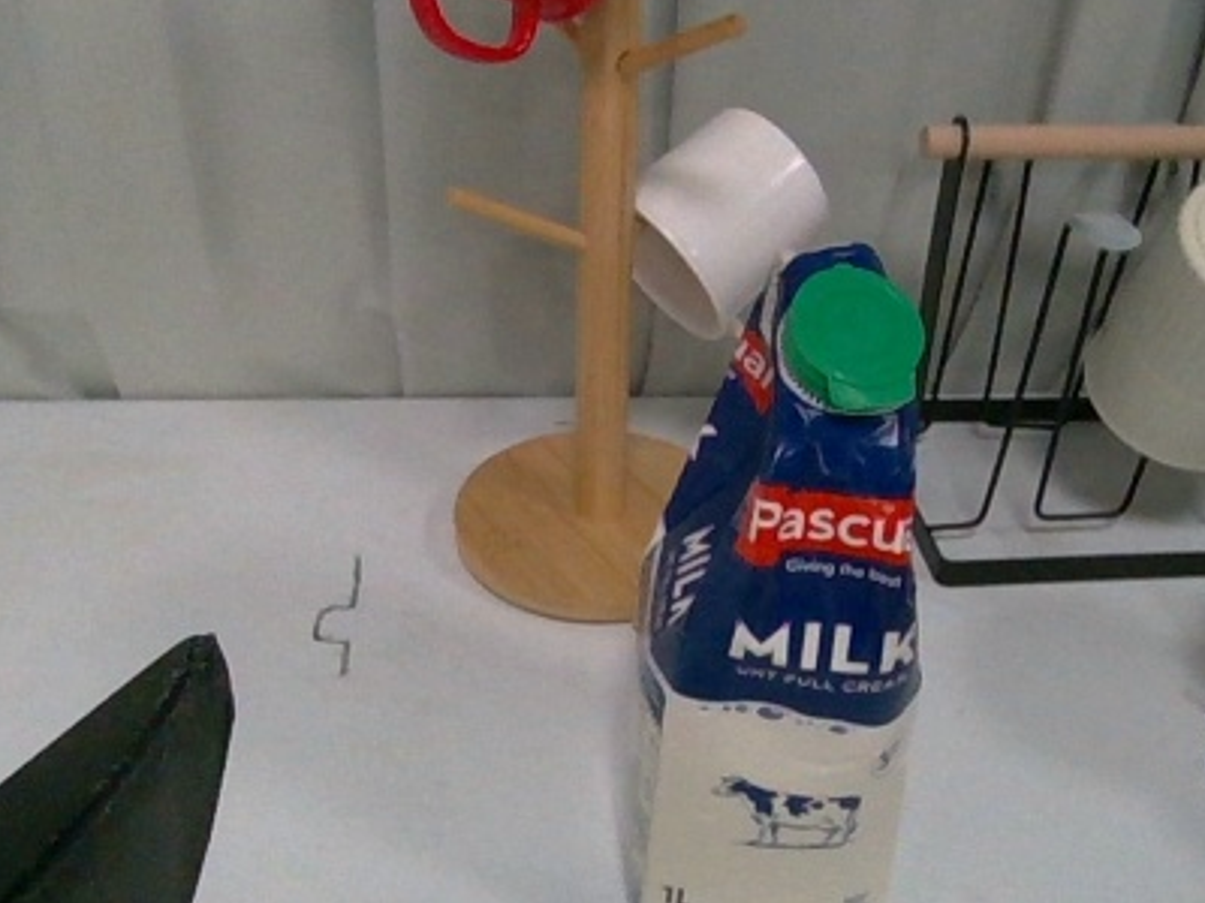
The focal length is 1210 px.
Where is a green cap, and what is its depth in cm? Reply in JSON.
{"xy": [854, 335], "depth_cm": 25.7}
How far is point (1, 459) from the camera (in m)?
0.577
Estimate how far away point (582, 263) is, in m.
0.455
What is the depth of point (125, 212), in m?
0.533
